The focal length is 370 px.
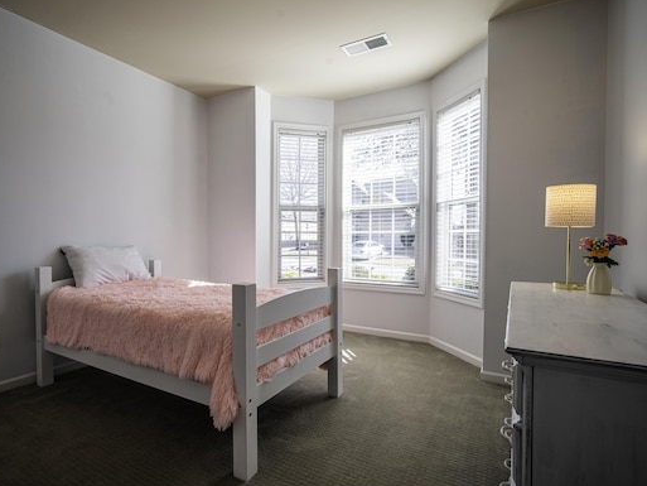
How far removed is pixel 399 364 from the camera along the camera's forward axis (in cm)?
308

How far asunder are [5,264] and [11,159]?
2.34 feet

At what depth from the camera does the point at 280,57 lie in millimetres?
3114

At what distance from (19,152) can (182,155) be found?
144 cm

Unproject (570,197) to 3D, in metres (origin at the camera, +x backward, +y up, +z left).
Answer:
(-1.94, 0.23, -1.25)

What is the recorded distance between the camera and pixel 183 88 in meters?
3.70

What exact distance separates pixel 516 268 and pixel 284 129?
8.60ft

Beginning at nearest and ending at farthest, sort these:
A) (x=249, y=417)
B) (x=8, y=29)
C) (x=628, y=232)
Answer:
(x=249, y=417), (x=628, y=232), (x=8, y=29)

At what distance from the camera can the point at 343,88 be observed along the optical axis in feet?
12.4

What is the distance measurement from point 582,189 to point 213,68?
2968 mm

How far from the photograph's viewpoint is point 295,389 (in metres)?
2.56

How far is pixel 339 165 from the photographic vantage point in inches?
161

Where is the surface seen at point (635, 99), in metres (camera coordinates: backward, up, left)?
(-1.92, 0.72, -1.55)

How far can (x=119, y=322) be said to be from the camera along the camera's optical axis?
1.97 m

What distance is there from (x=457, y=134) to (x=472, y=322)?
1632mm

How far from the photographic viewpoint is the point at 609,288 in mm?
1770

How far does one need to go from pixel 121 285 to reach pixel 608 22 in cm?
365

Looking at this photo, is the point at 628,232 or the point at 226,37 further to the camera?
the point at 226,37

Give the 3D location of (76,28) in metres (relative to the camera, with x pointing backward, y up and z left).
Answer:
(-2.59, 1.56, 1.80)

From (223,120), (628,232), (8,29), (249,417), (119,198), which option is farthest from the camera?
(223,120)

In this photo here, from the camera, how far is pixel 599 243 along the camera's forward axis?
181 centimetres

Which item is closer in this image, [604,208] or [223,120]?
[604,208]

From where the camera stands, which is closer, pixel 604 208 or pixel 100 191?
pixel 604 208
